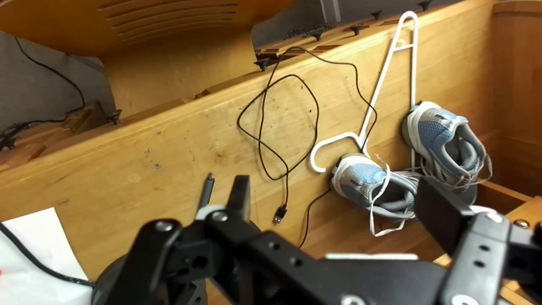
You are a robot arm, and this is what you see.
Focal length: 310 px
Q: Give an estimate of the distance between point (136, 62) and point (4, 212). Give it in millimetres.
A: 419 millimetres.
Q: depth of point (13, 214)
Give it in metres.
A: 0.408 metres.
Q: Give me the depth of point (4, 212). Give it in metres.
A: 0.403 metres.
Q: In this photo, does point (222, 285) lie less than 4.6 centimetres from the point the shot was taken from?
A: No.
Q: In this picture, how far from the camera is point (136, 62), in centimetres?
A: 70.7 centimetres.
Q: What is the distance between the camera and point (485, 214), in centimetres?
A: 11.8 centimetres.
